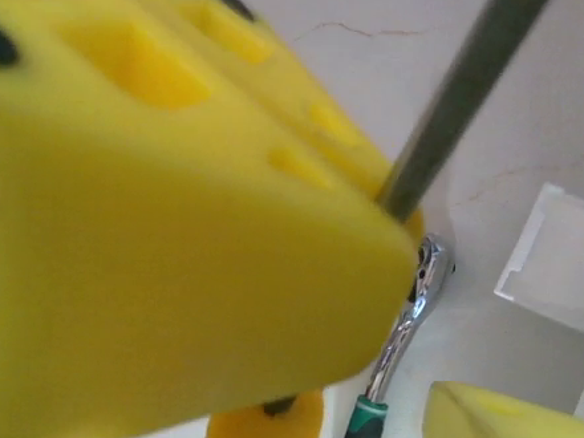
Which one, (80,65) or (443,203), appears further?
(443,203)

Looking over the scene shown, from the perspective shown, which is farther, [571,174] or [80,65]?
[571,174]

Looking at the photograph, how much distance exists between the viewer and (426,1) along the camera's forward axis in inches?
12.62

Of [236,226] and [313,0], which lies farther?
[313,0]

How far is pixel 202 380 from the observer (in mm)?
42

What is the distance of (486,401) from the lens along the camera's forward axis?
86 mm

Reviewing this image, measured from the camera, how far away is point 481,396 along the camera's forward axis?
8.6 cm

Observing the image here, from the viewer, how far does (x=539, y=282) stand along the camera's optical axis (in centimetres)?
21.0

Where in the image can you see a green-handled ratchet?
(392, 348)

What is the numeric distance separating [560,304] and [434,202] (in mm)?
95

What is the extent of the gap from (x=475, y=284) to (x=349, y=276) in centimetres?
24.1

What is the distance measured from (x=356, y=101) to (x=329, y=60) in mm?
38

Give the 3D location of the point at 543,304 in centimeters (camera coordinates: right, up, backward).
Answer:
(9.6, -3.3, -20.9)

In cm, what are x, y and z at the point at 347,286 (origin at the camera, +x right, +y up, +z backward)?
(0.5, -0.6, -4.5)

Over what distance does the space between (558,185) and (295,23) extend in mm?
201

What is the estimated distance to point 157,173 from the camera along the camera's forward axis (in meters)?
0.03

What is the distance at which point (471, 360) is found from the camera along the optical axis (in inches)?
10.26

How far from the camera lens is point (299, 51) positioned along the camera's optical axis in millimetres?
357
